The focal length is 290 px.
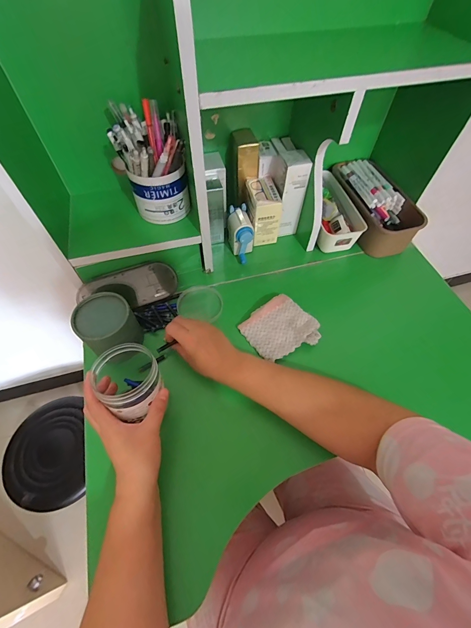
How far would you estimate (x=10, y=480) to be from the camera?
32.99 inches

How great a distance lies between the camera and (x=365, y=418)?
1.166ft

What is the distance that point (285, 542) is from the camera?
42.9cm

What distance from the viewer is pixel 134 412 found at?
1.214ft

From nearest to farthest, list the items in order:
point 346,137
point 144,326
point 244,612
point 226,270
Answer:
1. point 244,612
2. point 346,137
3. point 144,326
4. point 226,270

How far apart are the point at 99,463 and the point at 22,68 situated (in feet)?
1.912

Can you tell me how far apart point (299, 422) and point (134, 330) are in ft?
0.959

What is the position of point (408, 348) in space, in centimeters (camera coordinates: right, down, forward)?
(38.9, 7.8, 64.8)

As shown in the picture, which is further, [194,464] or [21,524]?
[21,524]

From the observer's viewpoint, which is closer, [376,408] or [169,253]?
[376,408]

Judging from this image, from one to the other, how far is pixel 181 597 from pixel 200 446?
174 millimetres

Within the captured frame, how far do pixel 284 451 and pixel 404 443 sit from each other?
200 millimetres

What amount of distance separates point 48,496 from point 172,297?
765 mm

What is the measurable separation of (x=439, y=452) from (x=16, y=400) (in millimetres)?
1364

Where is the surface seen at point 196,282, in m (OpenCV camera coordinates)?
(-0.080, -0.065, 0.591)

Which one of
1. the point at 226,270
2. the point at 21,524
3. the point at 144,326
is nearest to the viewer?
the point at 144,326

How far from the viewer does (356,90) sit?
375mm

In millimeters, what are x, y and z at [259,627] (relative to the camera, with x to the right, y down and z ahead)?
(25, 317, 291)

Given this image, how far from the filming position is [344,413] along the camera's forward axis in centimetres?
36.5

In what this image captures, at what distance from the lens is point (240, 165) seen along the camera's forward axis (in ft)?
1.809

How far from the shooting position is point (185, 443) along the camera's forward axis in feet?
1.507

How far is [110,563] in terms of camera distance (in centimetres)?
30.1

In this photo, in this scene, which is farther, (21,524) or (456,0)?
(21,524)
